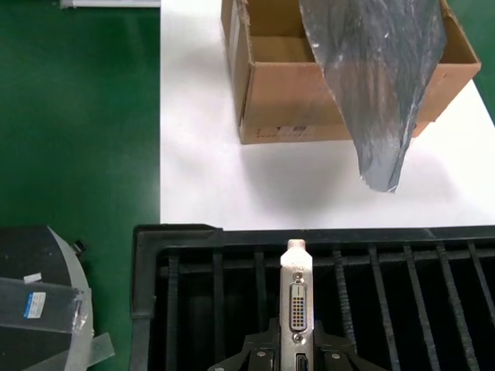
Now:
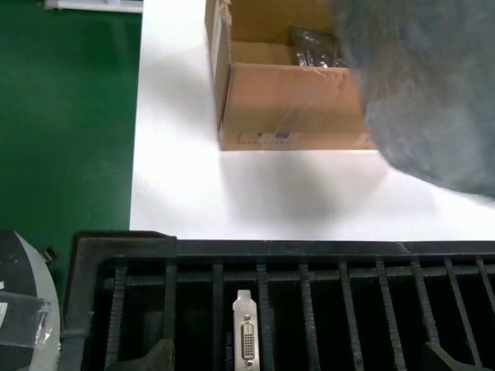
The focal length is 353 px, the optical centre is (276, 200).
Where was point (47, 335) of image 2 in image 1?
[83, 322]
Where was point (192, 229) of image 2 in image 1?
[224, 220]
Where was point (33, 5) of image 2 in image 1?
[49, 5]
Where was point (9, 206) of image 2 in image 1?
[38, 202]
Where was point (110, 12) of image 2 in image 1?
[123, 8]
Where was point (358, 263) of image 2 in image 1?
[386, 249]
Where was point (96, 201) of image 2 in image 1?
[119, 195]
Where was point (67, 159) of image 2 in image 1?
[89, 155]
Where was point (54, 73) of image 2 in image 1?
[72, 71]
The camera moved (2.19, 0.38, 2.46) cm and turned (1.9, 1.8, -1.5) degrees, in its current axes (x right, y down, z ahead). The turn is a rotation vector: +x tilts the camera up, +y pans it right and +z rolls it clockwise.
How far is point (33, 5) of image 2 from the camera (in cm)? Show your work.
Same point in image 1: (49, 5)
Lens distortion: small
With the camera's turn undone = (49, 5) rotated by (-1.9, -1.8, 1.5) degrees = (42, 10)
Parallax in x = 42 - 33 = 9 px, too small to triangulate
Depth by eye ≈ 150.3 cm
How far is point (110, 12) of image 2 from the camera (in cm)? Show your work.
Same point in image 1: (123, 8)
Lens distortion: small
With the camera's turn undone = (123, 8) rotated by (-1.9, -1.8, 1.5) degrees = (117, 16)
Parallax in x = 117 - 110 = 7 px, too small to triangulate
Depth by eye ≈ 157.6 cm
